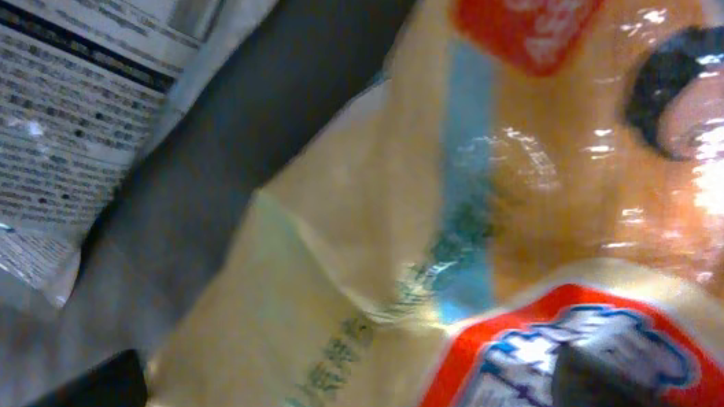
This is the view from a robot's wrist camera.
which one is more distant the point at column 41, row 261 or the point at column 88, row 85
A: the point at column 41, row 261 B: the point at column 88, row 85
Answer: A
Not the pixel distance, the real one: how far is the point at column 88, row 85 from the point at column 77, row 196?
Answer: 2.6 cm
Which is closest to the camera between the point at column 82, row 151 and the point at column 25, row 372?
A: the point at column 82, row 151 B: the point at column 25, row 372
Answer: A
